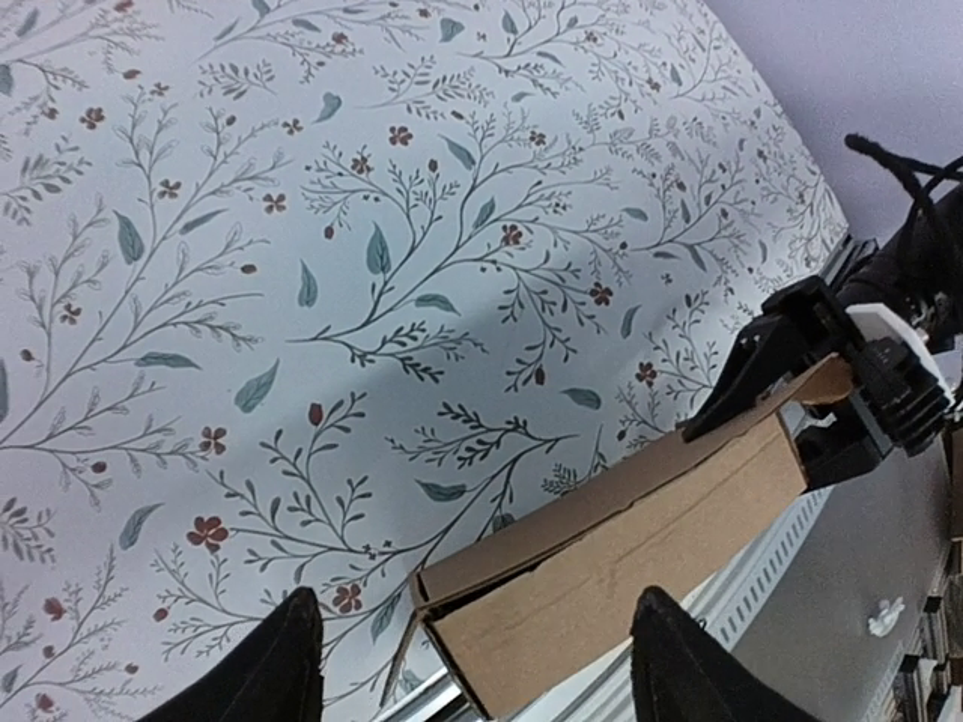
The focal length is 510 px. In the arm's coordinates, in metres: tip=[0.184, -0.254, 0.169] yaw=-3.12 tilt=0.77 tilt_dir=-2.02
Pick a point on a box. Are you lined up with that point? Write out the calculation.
Box: at (522, 608)
Spot straight below the gripper: (341, 528)
Gap right in the picture ≈ 0.049 m
Gap up in the picture ≈ -0.020 m
Picture right, in the arm's axes = (cos(yaw), sin(yaw)) = (cos(-3.12), sin(-3.12)) = (-1.000, -0.022)
Picture up, in the arm's axes = (-sin(yaw), cos(yaw)) = (0.022, -1.000)
Move = gap right · picture right + gap up · picture up = 0.049 · (-1.000, -0.022) + (-0.020) · (0.022, -1.000) = (-0.049, 0.019) m
Goal = tip + move = (0.184, -0.254) + (-0.049, 0.019) = (0.135, -0.235) m
Distance to move = √((-0.049)² + 0.019²) = 0.053 m
Lined up (within 0.02 m)? 0.053 ≥ 0.02, so no
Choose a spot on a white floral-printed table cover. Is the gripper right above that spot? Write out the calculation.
White floral-printed table cover: at (363, 269)
Spot straight below the gripper: (341, 528)
Gap right in the picture ≈ 0.004 m
Gap up in the picture ≈ 0.139 m
Picture right, in the arm's axes = (cos(yaw), sin(yaw)) = (cos(-3.12), sin(-3.12)) = (-1.000, -0.022)
Picture up, in the arm's axes = (-sin(yaw), cos(yaw)) = (0.022, -1.000)
Move = gap right · picture right + gap up · picture up = 0.004 · (-1.000, -0.022) + 0.139 · (0.022, -1.000) = (-0.001, -0.139) m
Goal = tip + move = (0.184, -0.254) + (-0.001, -0.139) = (0.183, -0.393) m
Distance to move = √((-0.001)² + (-0.139)²) = 0.139 m
Lined up (within 0.02 m)? 0.139 ≥ 0.02, so no
